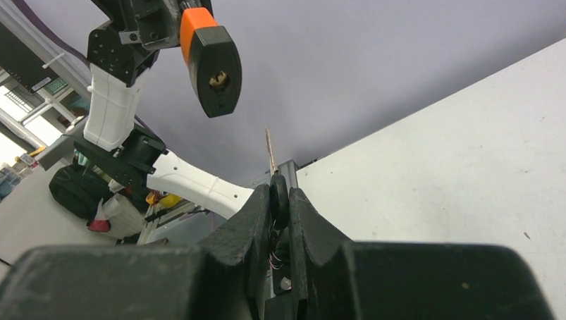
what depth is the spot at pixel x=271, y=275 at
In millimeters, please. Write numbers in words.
six hundred thirty-one millimetres
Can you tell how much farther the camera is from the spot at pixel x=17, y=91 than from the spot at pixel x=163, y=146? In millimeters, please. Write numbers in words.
one thousand eight hundred ten millimetres
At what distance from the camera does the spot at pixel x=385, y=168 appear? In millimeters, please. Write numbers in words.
six hundred eighty-one millimetres
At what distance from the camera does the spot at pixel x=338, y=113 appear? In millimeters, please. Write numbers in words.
seven hundred ninety-eight millimetres
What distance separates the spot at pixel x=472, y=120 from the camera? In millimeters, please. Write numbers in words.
six hundred forty-eight millimetres
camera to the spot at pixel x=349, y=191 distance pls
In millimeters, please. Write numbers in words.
six hundred ninety-one millimetres
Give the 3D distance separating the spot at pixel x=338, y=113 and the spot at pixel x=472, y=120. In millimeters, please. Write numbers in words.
three hundred four millimetres
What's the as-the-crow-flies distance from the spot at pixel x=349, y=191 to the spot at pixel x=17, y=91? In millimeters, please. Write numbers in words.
two thousand eight hundred thirty-three millimetres
